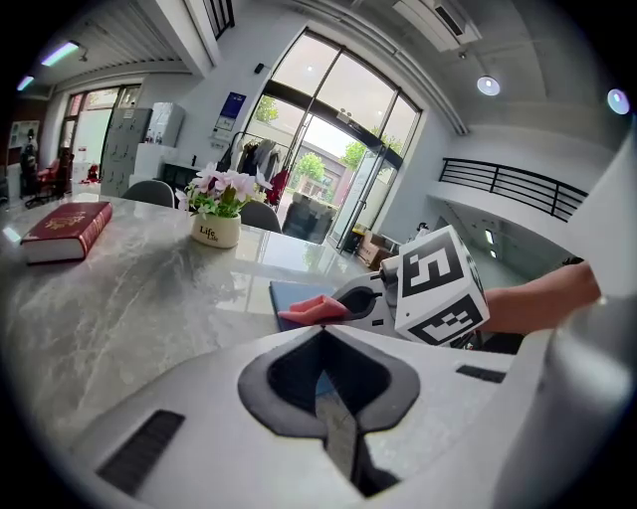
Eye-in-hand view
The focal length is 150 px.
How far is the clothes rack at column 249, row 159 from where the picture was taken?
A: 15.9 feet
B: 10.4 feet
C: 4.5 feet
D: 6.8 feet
D: 6.8 feet
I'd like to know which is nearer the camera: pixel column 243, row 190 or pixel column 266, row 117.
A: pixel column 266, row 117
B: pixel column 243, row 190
B: pixel column 243, row 190
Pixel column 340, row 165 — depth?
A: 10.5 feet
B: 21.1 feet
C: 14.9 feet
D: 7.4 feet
A: 10.5 feet
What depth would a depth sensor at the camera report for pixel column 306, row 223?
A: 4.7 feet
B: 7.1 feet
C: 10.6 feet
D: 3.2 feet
B: 7.1 feet
